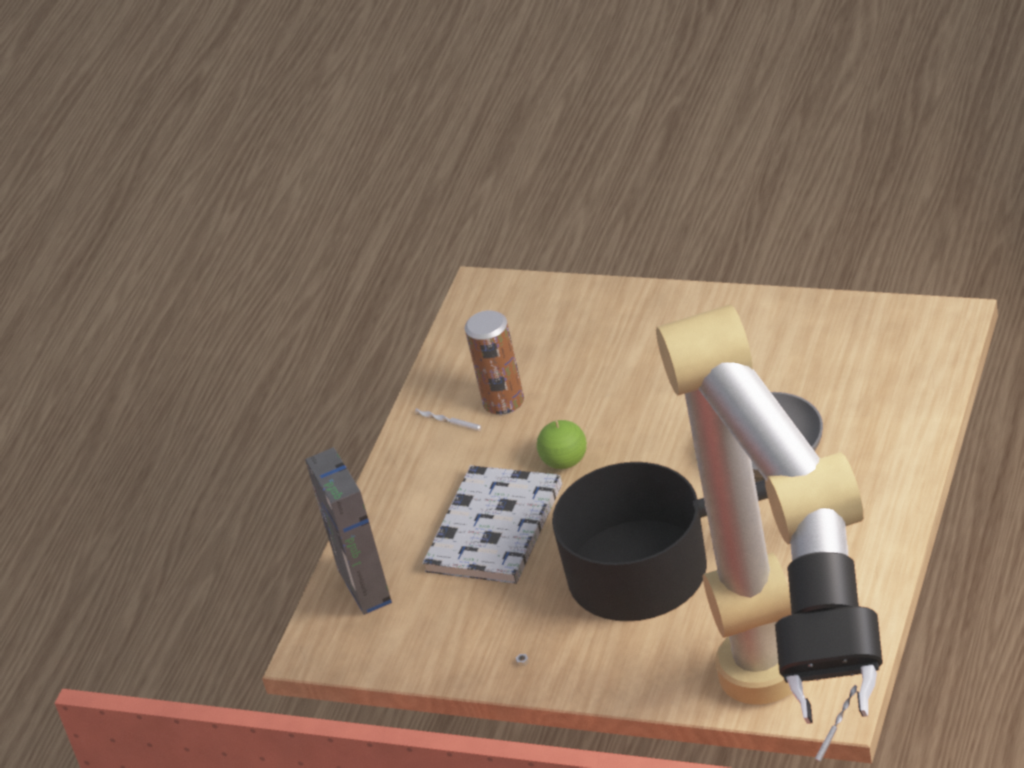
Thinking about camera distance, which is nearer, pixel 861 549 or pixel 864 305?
pixel 861 549

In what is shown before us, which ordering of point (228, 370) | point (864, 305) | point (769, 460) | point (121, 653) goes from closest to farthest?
point (769, 460) → point (864, 305) → point (121, 653) → point (228, 370)

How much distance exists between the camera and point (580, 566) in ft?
11.170

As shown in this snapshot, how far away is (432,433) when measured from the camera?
3.744 m

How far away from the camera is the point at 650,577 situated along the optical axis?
339.2 cm

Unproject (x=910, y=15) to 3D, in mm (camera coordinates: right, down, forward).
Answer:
(719, -665, 5404)

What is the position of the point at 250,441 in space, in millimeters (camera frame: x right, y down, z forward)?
(-422, 93, 4832)

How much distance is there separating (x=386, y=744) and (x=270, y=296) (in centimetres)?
228.5

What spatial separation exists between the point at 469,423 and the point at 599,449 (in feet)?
0.577

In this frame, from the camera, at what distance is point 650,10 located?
18.240 feet

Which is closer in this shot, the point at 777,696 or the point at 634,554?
the point at 777,696

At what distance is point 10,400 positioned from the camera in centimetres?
501.9

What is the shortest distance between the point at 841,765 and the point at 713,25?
182.0cm

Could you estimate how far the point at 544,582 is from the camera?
3.510 metres

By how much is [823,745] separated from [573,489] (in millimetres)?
667

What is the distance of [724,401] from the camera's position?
3.009 m

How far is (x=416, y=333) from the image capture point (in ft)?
16.293
